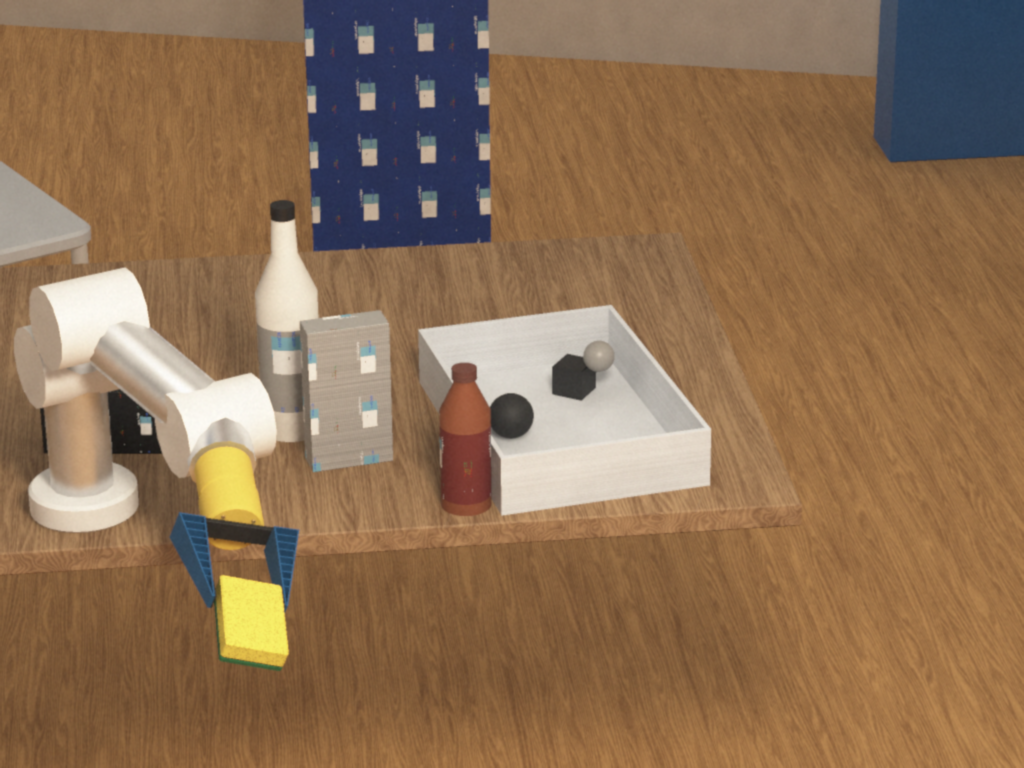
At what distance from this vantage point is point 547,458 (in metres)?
3.340

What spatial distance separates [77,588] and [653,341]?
1254mm

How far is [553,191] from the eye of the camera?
6.130 m

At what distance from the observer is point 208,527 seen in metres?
3.050

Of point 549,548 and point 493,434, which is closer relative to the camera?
point 493,434

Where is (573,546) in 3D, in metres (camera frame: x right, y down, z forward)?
(0.101, 0.268, 4.705)

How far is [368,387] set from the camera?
135.09 inches

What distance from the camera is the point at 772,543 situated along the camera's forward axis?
4.709 metres

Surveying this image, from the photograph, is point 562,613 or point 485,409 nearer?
point 485,409

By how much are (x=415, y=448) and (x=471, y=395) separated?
23.3 centimetres

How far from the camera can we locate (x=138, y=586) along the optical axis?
4.595m

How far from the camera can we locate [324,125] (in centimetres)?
525.3

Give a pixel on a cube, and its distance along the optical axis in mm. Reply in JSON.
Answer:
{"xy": [572, 378], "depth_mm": 3615}

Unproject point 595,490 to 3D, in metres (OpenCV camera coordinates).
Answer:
(0.099, 0.126, 3.377)

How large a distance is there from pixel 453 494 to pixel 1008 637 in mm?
1398

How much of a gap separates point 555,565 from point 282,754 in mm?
688

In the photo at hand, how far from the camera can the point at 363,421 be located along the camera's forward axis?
344.8cm

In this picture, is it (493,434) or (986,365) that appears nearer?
(493,434)
